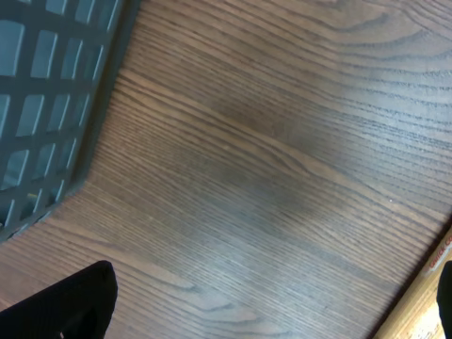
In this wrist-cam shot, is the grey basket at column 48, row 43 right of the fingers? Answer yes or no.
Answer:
No.
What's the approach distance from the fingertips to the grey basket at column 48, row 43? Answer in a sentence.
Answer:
Along the gripper's pointing direction, the grey basket at column 48, row 43 lies ahead of the fingertips by 10.7 centimetres.
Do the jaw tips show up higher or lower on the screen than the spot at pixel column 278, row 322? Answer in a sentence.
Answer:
The jaw tips are higher in the frame.
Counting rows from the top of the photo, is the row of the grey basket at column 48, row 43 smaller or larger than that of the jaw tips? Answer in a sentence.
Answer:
The row number is smaller for the grey basket at column 48, row 43.
